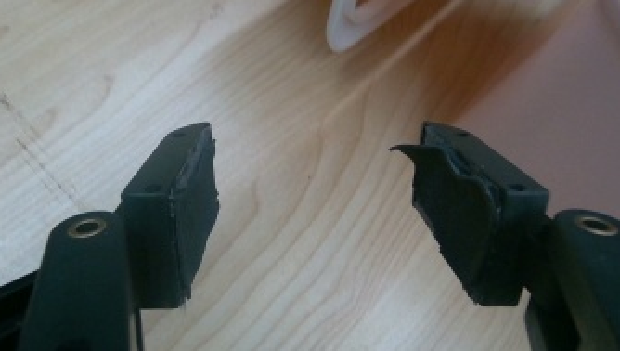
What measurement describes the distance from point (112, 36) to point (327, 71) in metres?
0.127

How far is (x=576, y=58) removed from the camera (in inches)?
5.63

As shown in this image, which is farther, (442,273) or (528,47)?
(528,47)

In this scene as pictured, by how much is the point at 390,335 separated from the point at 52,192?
173mm

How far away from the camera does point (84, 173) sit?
0.615ft

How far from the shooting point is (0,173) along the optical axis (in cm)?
17.8

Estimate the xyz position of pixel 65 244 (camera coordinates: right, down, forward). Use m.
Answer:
(-0.042, 0.012, 0.067)

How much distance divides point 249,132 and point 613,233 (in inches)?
6.78

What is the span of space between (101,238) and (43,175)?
0.145 m

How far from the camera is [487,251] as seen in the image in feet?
0.271

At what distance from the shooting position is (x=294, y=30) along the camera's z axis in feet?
0.831

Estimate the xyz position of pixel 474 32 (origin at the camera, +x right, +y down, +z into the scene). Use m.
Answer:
(0.119, -0.104, 0.295)

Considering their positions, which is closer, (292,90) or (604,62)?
(604,62)

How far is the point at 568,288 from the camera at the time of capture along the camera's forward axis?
6.7 centimetres

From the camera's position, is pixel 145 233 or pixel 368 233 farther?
pixel 368 233

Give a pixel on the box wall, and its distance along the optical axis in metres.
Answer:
(600, 106), 0.145 metres

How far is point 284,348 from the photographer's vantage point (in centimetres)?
18.3

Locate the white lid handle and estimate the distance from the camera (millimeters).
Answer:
[372, 10], 277 millimeters

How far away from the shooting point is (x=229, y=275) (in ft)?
0.618
